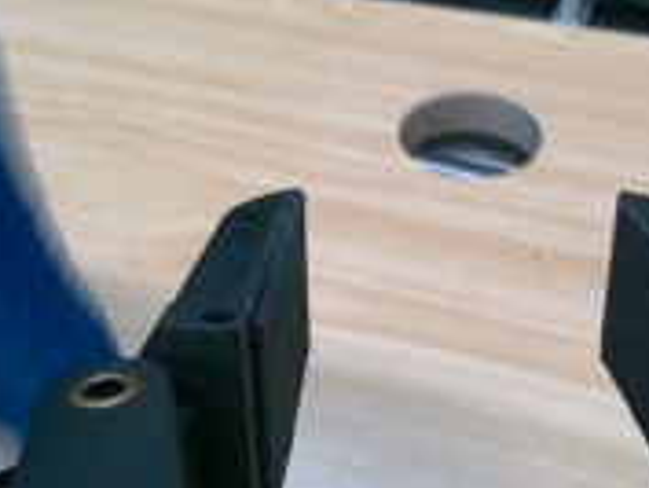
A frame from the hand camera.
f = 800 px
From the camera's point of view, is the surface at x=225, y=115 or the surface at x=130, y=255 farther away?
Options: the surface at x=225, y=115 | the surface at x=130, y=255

the surface at x=225, y=115

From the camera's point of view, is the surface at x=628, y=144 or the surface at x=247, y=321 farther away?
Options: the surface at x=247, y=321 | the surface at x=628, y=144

the surface at x=628, y=144

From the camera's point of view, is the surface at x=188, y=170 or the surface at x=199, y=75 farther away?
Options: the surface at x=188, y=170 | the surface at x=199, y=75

the surface at x=199, y=75

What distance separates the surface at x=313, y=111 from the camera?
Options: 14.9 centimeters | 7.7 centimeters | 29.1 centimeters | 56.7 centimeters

29.1 centimeters

